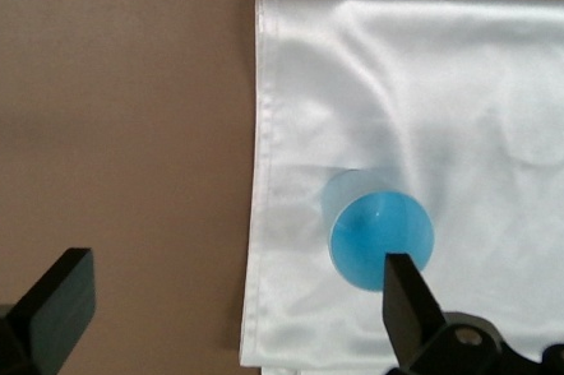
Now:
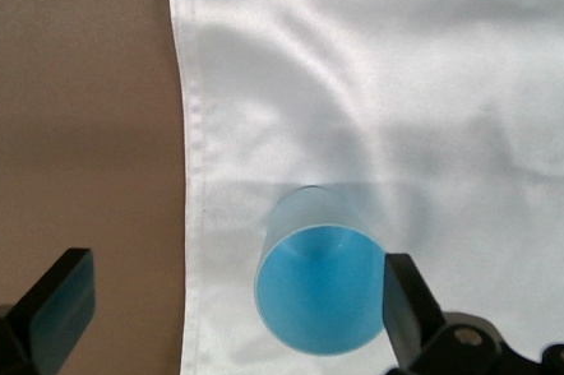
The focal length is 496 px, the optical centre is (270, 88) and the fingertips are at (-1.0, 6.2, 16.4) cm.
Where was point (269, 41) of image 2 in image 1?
[332, 54]
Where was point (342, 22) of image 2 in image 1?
[384, 41]
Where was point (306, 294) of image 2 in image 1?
[349, 257]
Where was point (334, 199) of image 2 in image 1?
[373, 180]
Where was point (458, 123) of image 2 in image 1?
[468, 121]
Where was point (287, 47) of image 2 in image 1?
[345, 59]
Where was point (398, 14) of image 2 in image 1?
[426, 36]
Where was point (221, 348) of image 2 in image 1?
[277, 303]
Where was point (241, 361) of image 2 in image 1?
[293, 314]
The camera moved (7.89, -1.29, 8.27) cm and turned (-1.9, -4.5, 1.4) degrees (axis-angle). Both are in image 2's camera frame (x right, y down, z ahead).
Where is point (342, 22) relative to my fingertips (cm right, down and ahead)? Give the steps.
In image 1: (384, 41)
Lens distortion: small
Without the rotation = (384, 41) rotated by (1.9, 4.5, -1.4) degrees = (425, 20)
Parallax in x = 425 − 342 = 83 px
Pixels from centre = 425 − 270 = 155 px
Depth = (focal length × move right − pixels from centre × move ahead) ÷ parallax = (496 × 7.89 − 155 × 8.27) ÷ 83 = (3913.44 − 1281.85) ÷ 83 = 2631.59 ÷ 83 = 31.7 cm
Right of the camera = (x − centre x) × depth ÷ focal length = (342 − 270) × 31.7 ÷ 496 = 4.6 cm
Down from the camera = (y − centre y) × depth ÷ focal length = (22 − 88) × 31.7 ÷ 496 = -4.2 cm
Offset = (right, down, depth) − fingertips = (4.6, -4.2, 31.7) − (-1.0, 6.2, 16.4) = (5.6, -10.4, 15.3) cm
Between the fingers? no
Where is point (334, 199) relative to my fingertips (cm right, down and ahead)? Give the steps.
In image 1: (373, 180)
Lens distortion: small
Without the rotation = (373, 180) rotated by (1.9, 4.5, -1.4) degrees = (416, 162)
Parallax in x = 416 − 334 = 82 px
Pixels from centre = 416 − 270 = 146 px
Depth = (focal length × move right − pixels from centre × move ahead) ÷ parallax = (496 × 7.89 − 146 × 8.27) ÷ 82 = (3913.44 − 1207.42) ÷ 82 = 2706.02 ÷ 82 = 33.0 cm
Right of the camera = (x − centre x) × depth ÷ focal length = (334 − 270) × 33.0 ÷ 496 = 4.3 cm
Down from the camera = (y − centre y) × depth ÷ focal length = (199 − 88) × 33.0 ÷ 496 = 7.4 cm
Offset = (right, down, depth) − fingertips = (4.3, 7.4, 33.0) − (-1.0, 6.2, 16.4) = (5.3, 1.2, 16.6) cm
Between the fingers? no
